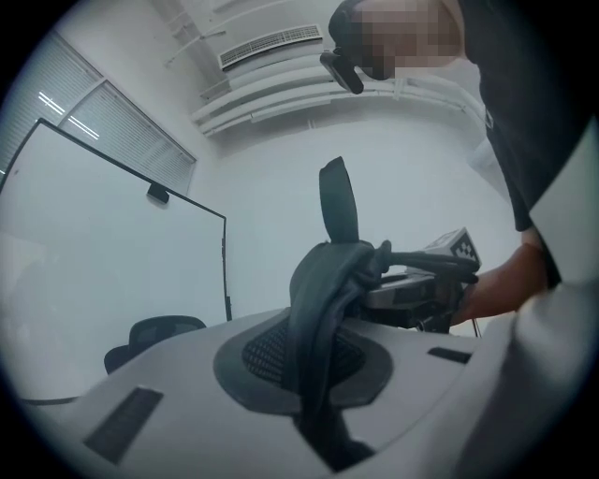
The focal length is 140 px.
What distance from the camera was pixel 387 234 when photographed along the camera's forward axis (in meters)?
0.880

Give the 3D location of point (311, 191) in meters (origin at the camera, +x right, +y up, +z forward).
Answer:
(0.100, 0.376, 1.087)

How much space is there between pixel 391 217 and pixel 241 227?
3.907ft

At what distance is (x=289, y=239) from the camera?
3.409 ft

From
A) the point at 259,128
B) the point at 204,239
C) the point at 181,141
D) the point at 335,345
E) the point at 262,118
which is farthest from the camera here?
the point at 259,128

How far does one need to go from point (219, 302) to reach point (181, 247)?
432 millimetres

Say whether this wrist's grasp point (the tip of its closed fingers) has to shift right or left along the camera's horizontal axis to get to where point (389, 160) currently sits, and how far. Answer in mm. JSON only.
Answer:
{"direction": "right", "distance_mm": 766}

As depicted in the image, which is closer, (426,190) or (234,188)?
(426,190)

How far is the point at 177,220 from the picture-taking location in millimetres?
629

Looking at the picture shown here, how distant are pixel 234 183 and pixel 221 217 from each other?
524 mm

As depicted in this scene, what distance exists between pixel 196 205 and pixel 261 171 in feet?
2.362

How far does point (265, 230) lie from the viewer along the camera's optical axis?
110.4 centimetres

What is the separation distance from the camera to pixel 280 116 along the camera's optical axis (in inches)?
56.71

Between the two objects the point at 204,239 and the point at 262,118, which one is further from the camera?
the point at 262,118

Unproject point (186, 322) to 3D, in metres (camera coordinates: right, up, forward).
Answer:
(-0.453, -0.340, 0.434)

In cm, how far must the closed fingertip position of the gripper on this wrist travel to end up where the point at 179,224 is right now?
85.8

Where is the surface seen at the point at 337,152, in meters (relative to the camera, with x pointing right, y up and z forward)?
(0.343, 0.760, 1.118)

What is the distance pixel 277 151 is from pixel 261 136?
0.405m

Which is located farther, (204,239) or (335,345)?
(204,239)

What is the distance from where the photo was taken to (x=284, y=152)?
4.117 ft

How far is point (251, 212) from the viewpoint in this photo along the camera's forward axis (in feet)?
3.861

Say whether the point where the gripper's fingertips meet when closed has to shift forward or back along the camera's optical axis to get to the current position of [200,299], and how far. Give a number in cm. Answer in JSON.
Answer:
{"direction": "forward", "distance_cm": 57.8}

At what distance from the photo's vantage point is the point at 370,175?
1.004m

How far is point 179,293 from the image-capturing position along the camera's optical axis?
0.570 meters

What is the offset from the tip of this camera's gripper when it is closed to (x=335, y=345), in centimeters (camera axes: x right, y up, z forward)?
(1.6, -1.7, -3.2)

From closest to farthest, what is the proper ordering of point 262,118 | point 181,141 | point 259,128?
point 181,141 → point 262,118 → point 259,128

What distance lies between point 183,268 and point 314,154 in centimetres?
130.4
